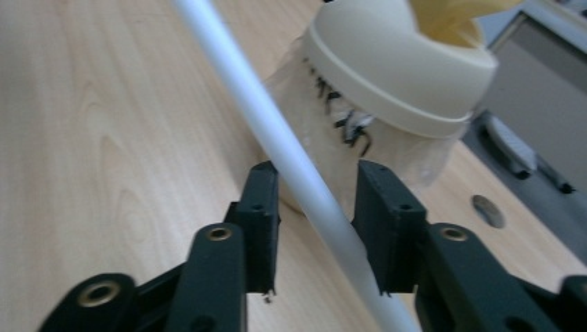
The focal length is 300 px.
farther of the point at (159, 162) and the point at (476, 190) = The point at (476, 190).
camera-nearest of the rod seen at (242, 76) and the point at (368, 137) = The rod seen at (242, 76).
